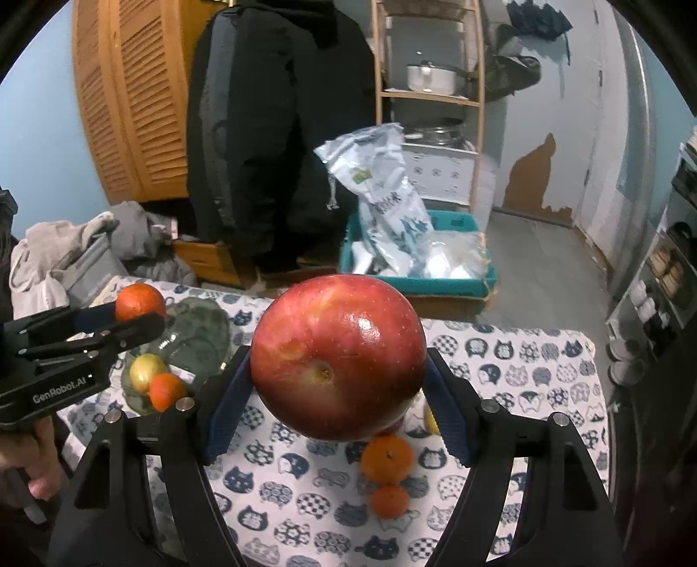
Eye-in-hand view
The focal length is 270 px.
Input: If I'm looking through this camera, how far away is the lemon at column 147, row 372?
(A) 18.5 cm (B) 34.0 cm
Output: (B) 34.0 cm
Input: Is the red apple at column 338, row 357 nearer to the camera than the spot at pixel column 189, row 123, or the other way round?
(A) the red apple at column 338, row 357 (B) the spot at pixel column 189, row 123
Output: (A) the red apple at column 338, row 357
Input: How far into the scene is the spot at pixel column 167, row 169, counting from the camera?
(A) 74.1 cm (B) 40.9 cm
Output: (A) 74.1 cm
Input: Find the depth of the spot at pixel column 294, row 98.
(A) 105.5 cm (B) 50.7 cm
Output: (B) 50.7 cm
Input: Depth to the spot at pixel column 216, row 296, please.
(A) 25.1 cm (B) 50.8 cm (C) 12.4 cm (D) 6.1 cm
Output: (B) 50.8 cm
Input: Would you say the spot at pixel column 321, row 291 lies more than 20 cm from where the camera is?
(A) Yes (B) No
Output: (B) No
